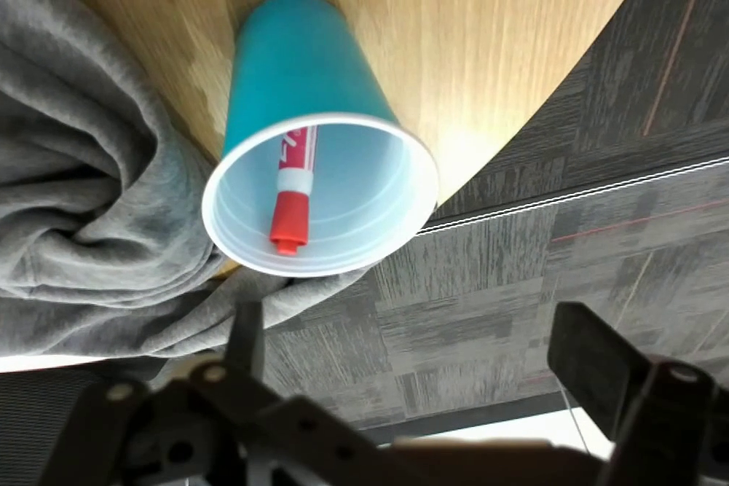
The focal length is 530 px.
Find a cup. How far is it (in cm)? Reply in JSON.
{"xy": [301, 79], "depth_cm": 20.1}
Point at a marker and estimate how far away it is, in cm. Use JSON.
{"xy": [293, 191], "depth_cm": 24.7}
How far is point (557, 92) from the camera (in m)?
1.228
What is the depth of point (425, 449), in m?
0.095
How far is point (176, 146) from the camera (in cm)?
23.9
